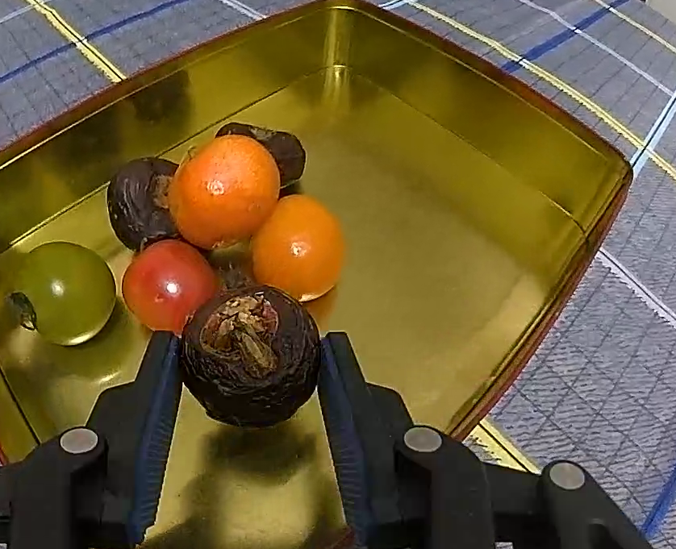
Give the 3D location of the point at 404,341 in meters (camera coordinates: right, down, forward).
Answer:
(0.025, 0.025, 0.182)

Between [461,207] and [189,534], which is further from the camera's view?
[461,207]

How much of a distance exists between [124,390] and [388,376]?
0.104 m

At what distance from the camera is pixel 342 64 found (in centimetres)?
26.4

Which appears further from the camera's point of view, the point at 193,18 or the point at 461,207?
the point at 193,18

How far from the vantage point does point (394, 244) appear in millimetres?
206

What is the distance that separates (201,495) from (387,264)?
112 mm

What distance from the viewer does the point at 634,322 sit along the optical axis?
197mm

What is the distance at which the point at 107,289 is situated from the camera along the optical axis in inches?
6.15

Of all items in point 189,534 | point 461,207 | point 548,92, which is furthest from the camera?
point 548,92

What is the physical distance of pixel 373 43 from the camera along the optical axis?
9.55 inches

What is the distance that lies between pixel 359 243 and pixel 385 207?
24mm

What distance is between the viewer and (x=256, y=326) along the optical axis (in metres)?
0.110

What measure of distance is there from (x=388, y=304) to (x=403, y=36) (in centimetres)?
13.5

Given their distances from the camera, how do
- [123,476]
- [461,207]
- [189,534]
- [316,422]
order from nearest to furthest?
[123,476]
[189,534]
[316,422]
[461,207]

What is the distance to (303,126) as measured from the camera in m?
0.240

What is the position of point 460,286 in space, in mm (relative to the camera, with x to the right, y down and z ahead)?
(50, 6, 198)

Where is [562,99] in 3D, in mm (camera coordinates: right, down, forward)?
(150, -106, 283)

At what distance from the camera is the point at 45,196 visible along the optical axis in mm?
181

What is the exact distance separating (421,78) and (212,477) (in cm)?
20.6

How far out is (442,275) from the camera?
0.200 m

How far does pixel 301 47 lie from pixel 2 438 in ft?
0.738

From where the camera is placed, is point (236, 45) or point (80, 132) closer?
point (80, 132)
